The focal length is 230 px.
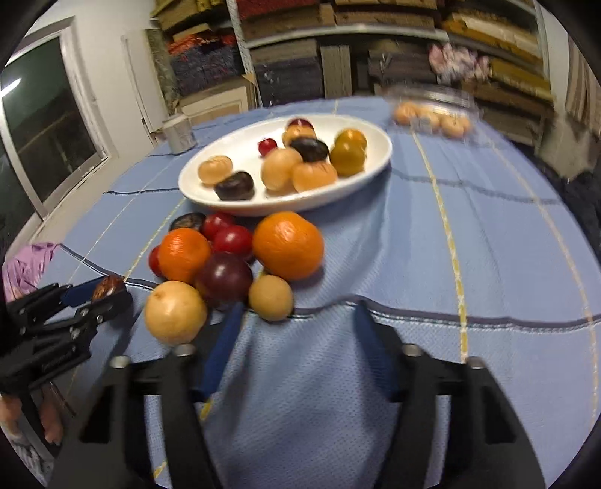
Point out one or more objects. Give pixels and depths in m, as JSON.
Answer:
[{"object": "small tan fruit", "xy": [271, 297], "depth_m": 0.135}, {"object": "orange", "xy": [288, 245], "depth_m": 0.137}]

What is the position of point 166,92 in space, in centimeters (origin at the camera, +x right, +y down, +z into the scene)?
(-94.1, -112.1, 118.9)

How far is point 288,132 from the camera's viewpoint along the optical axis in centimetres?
26.6

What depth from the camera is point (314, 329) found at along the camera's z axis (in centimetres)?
13.4

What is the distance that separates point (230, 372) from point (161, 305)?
0.061 meters

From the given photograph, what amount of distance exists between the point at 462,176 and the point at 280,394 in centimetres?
29.5

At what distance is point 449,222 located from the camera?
0.177 meters

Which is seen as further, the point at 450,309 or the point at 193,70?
the point at 193,70

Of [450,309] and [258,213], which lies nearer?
[450,309]

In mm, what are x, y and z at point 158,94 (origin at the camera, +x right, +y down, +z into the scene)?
(-970, -1070, 1133)

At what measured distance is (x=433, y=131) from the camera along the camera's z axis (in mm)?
309

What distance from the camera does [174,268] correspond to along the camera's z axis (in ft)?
0.505

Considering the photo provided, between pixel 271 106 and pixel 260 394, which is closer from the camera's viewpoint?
pixel 260 394

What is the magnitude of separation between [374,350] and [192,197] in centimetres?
19.3

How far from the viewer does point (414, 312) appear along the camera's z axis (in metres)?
0.131

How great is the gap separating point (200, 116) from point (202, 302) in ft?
5.016

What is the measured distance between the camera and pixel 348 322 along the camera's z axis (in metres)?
0.128

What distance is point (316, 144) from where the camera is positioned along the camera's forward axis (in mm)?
216
